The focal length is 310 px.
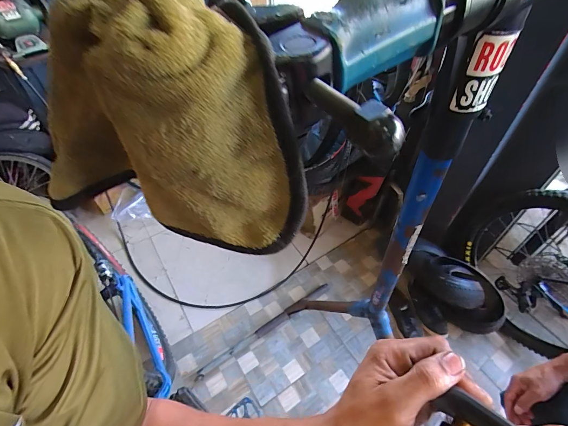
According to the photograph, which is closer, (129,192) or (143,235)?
(143,235)

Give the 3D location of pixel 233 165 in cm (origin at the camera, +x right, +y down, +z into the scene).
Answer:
(-2.2, -2.2, 14.3)

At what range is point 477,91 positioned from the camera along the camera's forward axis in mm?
279

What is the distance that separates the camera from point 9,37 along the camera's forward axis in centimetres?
139.4

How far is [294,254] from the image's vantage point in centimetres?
168.2

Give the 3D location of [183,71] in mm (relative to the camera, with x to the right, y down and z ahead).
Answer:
(-37, -54, 122)

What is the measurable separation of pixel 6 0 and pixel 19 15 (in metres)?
0.056

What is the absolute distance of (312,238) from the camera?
167.9 centimetres

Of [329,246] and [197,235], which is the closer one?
[197,235]

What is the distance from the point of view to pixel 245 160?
0.145m

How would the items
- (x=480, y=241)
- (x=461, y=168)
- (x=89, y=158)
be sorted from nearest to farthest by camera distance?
(x=89, y=158) → (x=461, y=168) → (x=480, y=241)

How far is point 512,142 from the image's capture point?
102.5 cm

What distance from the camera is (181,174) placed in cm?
14.4

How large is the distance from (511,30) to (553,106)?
95.0 cm

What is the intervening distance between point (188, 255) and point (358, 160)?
102.6 centimetres

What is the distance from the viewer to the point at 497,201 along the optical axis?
1127 millimetres

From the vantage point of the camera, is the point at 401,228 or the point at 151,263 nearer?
the point at 401,228

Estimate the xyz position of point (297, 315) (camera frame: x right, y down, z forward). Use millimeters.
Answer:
(67, 456, 1379)

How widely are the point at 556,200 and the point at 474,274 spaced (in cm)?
43.5

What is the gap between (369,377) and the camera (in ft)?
0.752

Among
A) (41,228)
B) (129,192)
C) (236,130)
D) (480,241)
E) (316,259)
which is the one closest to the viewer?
(236,130)

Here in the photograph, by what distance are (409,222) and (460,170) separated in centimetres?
82.0

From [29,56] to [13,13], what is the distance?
17.8 centimetres
